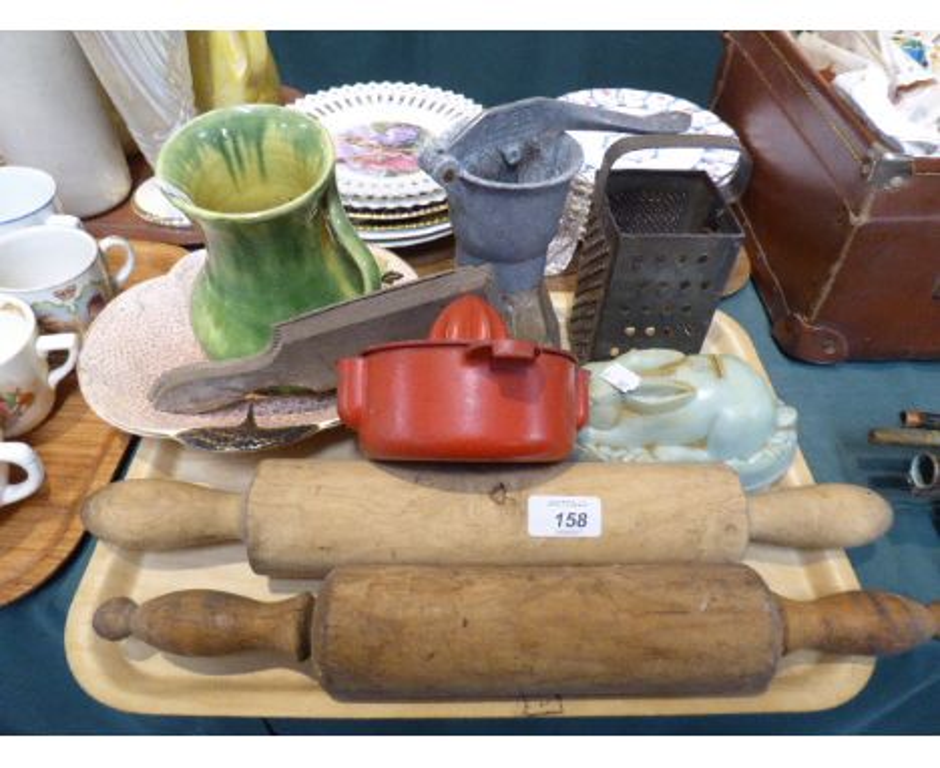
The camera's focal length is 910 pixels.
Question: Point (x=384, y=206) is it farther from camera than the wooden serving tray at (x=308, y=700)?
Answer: yep

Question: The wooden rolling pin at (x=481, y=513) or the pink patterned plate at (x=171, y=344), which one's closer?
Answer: the wooden rolling pin

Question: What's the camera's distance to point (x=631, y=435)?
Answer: 53.2 centimetres

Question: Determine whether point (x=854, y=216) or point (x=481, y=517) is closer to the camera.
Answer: point (x=481, y=517)

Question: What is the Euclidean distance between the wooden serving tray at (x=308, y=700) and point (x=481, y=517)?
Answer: 12.9 centimetres

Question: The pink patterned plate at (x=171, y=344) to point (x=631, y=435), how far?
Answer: 29.0 centimetres

